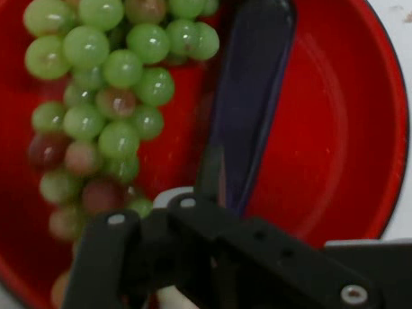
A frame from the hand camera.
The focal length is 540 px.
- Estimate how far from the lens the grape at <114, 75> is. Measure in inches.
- It's 10.0 inches away.
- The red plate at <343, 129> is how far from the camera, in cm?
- Maybe 32.4 centimetres.
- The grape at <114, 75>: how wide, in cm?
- I'd put it at 1.8 centimetres.
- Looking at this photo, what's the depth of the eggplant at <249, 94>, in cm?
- I'd estimate 29.5 centimetres.
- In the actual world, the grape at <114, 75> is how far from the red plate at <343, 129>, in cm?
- It comes to 14.1 centimetres.
